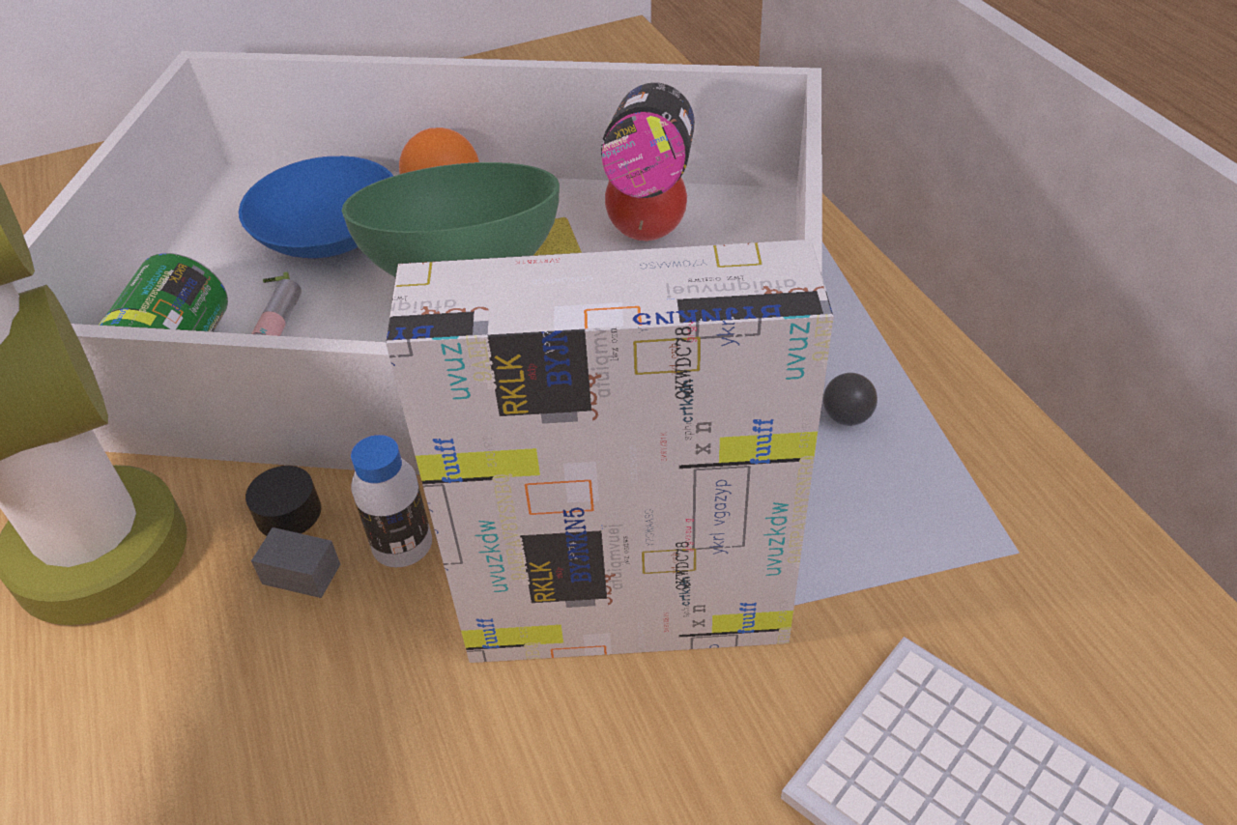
Depth of the block at (296, 562) from the viewer?
1) 70.4 cm 2) 121.1 cm
1
From this vantage point, how far off is the jar at (648, 140)?
1) 152.3 cm 2) 295.4 cm 3) 78.5 cm
3
Is the battery at (278, 308) at a shallower depth than the spot at pixel (808, 560)?
1) No 2) Yes
1
From the spot at pixel (104, 310), how far is the battery at (278, 308)?
1) 7.2 cm 2) 3.5 cm 3) 1.7 cm 4) 14.9 cm
4
Estimate the camera's range to the spot at pixel (712, 176).
1) 190.4 cm 2) 353.6 cm 3) 102.5 cm 4) 55.2 cm
3
Give me the range from the camera to the ball at (849, 399).
1) 52.8 cm 2) 77.8 cm 3) 169.3 cm 4) 114.8 cm
2
In this picture, how far from the camera is the spot at pixel (104, 310)?
1) 153.3 cm 2) 90.2 cm
2
Please report the distance between the lens and the spot at pixel (336, 95).
1) 181.5 cm 2) 101.5 cm
2
